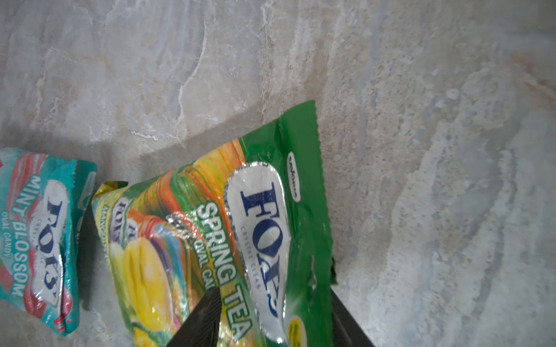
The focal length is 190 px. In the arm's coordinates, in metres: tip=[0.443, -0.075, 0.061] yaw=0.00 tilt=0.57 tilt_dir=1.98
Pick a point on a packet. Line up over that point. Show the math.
Packet: pixel (226, 223)
Where the gripper would land: (280, 267)
Gap right in the image ~ -0.020 m
Gap up in the image ~ 0.034 m
Image right, in the arm's axes = (cos(yaw), sin(yaw)) = (cos(0.00), sin(0.00)) = (1.000, 0.000)
Image up, in the arm's axes = (-sin(yaw), cos(yaw)) = (0.000, 1.000)
Move = gap right * image right + gap up * image up = -0.020 * (1.000, 0.000) + 0.034 * (0.000, 1.000) = (-0.020, 0.034) m
Target = tip + move = (0.443, -0.075) + (-0.020, 0.034) = (0.423, -0.041) m
Length of the move = sqrt((-0.020)**2 + 0.034**2) = 0.039 m
Lined up before moving (within 0.02 m)? 0.039 >= 0.02, so no
